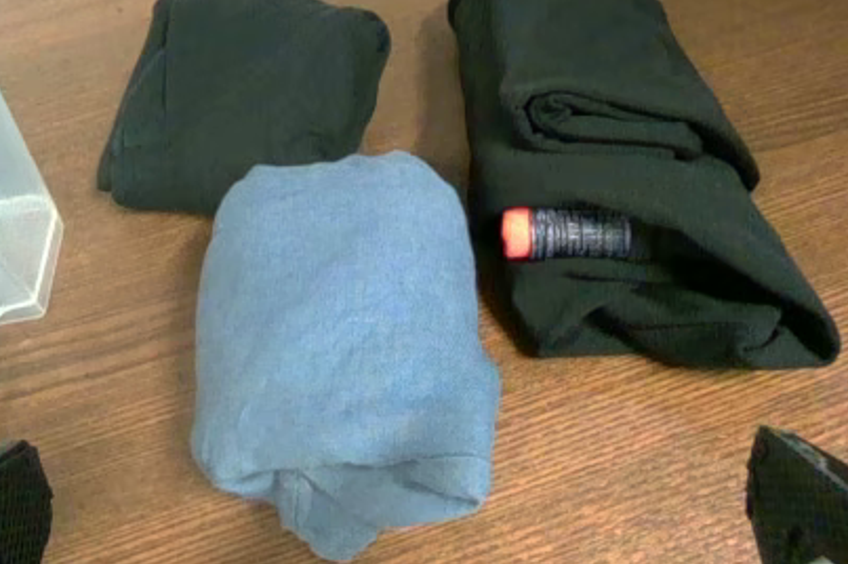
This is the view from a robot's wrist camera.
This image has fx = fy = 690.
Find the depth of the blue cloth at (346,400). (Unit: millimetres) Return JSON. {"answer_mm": 184}
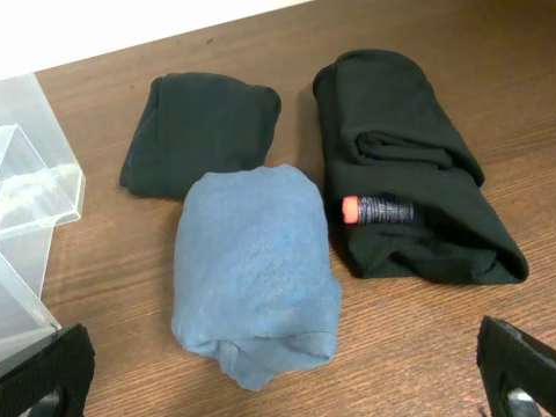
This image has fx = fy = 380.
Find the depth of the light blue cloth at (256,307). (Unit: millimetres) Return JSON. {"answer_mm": 182}
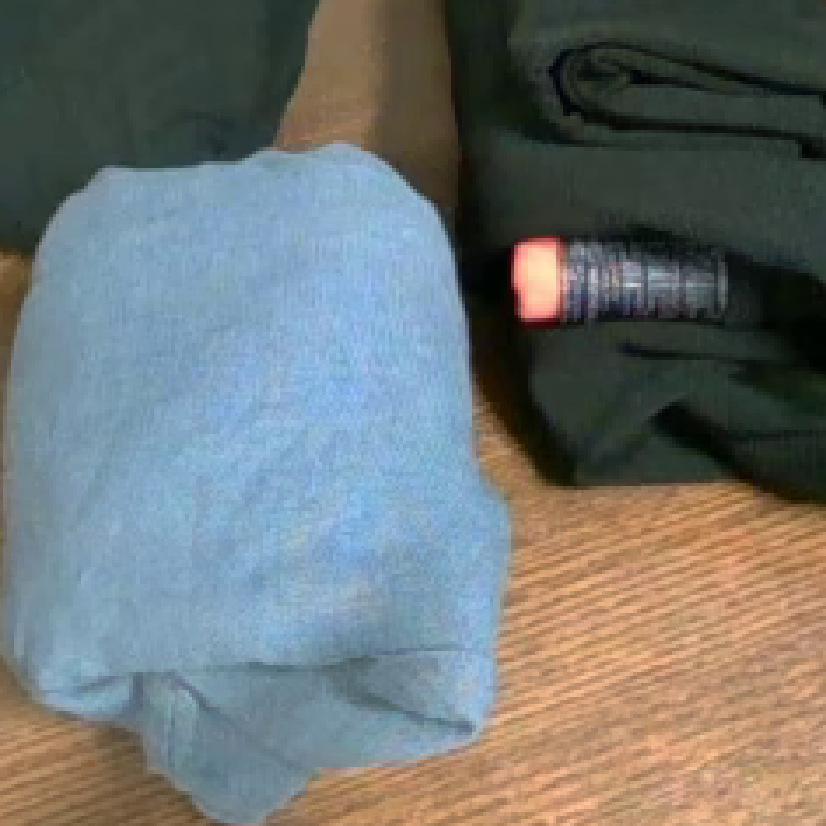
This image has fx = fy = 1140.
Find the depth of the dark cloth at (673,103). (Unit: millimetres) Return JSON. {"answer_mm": 259}
